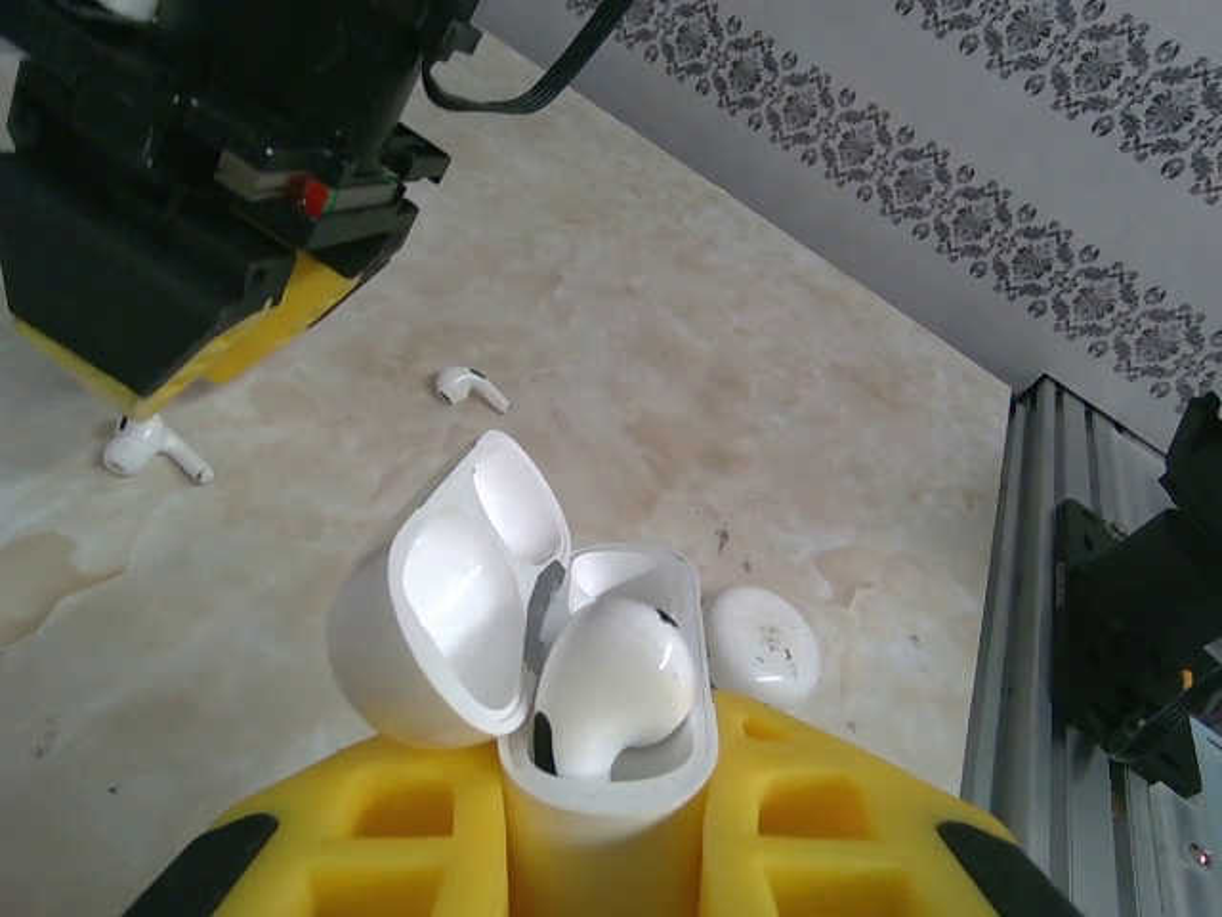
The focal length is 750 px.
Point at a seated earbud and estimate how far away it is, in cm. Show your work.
Location: (615, 684)
Edge pixels: (543, 669), (686, 717)
Apparent span = √((686 − 543)² + (717 − 669)²) = 151 px
Actual span ≈ 1.4 cm
Depth = focal length × actual span ÷ apparent span = 750 × 1.4 ÷ 151 = 7.0 cm
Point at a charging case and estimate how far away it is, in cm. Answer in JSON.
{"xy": [608, 803], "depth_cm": 6.5}
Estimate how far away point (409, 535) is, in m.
0.073
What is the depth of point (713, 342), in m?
0.453
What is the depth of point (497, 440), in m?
0.107
